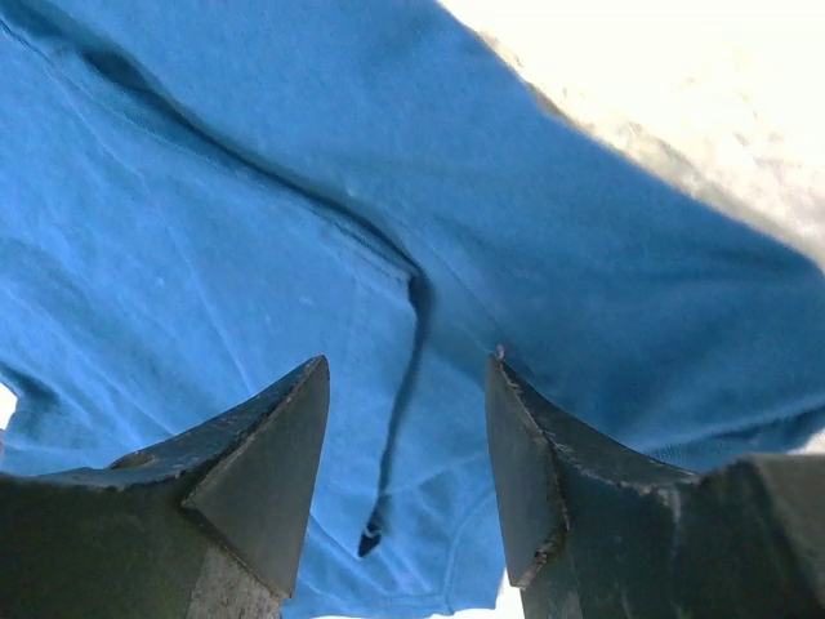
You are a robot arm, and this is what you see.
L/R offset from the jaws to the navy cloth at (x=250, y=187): Left by 5.0 centimetres
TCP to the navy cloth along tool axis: 5.0 centimetres
